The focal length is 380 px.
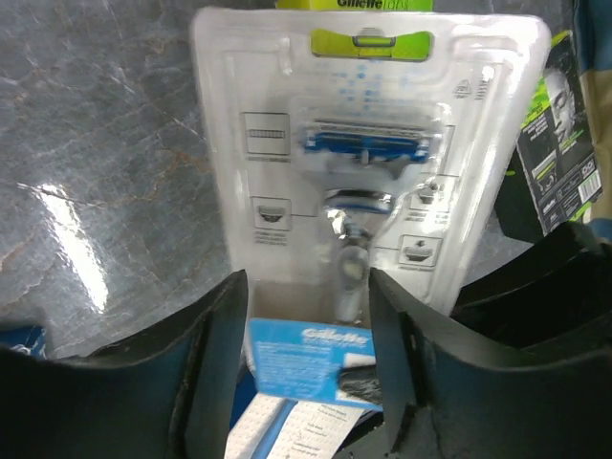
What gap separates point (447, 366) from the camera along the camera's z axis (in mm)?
62

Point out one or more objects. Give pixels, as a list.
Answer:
- clear card [368, 143]

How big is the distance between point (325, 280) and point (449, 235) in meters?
0.051

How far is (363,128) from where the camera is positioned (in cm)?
11.7

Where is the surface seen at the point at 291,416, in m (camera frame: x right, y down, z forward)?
(-0.017, 0.156, 0.314)

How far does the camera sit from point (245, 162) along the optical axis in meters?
0.130

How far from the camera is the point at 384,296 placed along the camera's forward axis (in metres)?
0.112

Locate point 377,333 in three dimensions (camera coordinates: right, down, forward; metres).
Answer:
(0.022, 0.035, 0.126)

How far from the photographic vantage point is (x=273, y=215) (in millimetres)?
140

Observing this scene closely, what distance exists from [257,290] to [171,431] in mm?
92

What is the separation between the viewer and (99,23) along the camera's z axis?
8.88 inches

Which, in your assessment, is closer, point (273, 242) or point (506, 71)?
point (506, 71)

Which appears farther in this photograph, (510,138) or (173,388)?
(510,138)

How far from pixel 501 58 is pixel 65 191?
251mm

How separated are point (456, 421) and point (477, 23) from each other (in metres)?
0.097

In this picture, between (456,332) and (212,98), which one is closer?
(456,332)

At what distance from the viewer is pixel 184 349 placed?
0.076m

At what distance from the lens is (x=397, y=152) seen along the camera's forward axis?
12.0 cm
